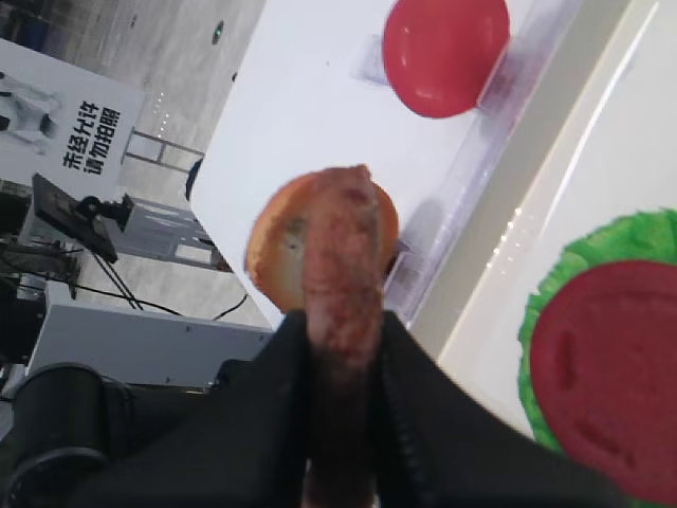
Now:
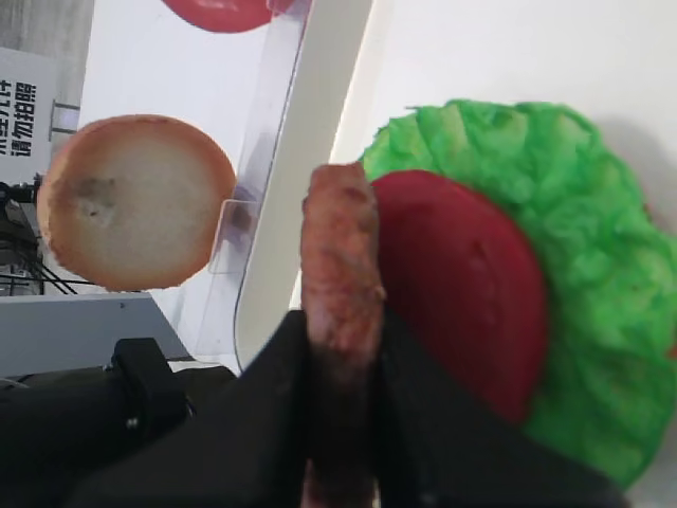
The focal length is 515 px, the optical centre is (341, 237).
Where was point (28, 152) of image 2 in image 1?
[98, 171]
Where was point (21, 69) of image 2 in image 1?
[111, 96]
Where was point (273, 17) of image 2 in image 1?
[466, 109]
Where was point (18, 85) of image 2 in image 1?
[104, 110]
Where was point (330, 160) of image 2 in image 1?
[503, 233]
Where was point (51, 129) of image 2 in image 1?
[124, 153]
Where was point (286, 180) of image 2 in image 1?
[463, 244]
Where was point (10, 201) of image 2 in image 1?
[96, 215]
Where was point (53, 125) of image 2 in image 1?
[127, 150]
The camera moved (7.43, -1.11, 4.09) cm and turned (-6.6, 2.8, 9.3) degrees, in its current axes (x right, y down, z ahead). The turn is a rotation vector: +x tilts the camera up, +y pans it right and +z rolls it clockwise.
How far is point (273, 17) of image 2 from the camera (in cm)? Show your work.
Same point in image 1: (466, 109)
Lens distortion: small
Corrected for the turn = (466, 109) rotated by (6.6, -2.8, -9.3) degrees = (416, 28)
Disparity in x = 416 - 273 = 143 px
Pixels from centre = 416 - 341 = 75 px
Depth = (focal length * move right - pixels from centre * move ahead) / disparity = (515 * 7.43 - 75 * 4.09) / 143 = (3826.45 - 306.75) / 143 = 3519.7 / 143 = 24.6 cm
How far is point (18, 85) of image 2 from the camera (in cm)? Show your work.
Same point in image 1: (104, 110)
Lens distortion: small
Corrected for the turn = (104, 110) rotated by (6.6, -2.8, -9.3) degrees = (41, 86)
Disparity in x = 41 - 18 = 23 px
Pixels from centre = 41 - 341 = -300 px
Depth = (focal length * move right - pixels from centre * move ahead) / disparity = (515 * 7.43 - (-300) * 4.09) / 23 = (3826.45 - (-1227)) / 23 = 5053.45 / 23 = 219.7 cm
